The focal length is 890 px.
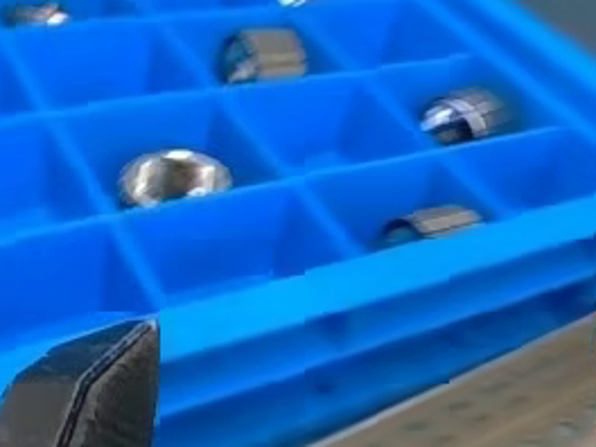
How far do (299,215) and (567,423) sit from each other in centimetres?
9.8

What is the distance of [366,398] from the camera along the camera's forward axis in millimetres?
231

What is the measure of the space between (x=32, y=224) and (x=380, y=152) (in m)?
0.118

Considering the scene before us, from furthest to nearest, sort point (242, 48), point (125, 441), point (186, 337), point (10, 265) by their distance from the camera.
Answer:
point (242, 48) > point (10, 265) > point (186, 337) > point (125, 441)

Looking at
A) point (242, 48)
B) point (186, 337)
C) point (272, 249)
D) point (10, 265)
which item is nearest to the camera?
point (186, 337)

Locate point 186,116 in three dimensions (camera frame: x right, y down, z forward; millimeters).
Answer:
(-35, -33, 282)

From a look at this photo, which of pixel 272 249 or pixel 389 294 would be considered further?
pixel 272 249

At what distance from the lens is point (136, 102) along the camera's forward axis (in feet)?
0.886

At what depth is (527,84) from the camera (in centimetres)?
32.5

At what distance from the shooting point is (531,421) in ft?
0.826

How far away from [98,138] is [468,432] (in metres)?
0.136

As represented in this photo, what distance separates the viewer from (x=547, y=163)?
1.016 ft

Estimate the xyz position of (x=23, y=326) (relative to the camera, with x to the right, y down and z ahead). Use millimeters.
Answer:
(-70, 27, 227)

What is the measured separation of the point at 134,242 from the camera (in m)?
0.234

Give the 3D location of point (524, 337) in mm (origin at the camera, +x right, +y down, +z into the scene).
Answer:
(67, 34, 259)

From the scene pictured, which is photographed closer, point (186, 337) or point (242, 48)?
point (186, 337)

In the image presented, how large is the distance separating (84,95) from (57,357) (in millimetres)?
228

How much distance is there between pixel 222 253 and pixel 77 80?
0.090 metres

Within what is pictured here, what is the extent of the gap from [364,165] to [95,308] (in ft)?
0.293

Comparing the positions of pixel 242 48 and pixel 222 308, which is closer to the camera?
pixel 222 308

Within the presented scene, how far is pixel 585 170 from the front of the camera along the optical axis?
303 millimetres

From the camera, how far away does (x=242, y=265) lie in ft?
0.852

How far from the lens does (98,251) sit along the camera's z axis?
230 millimetres
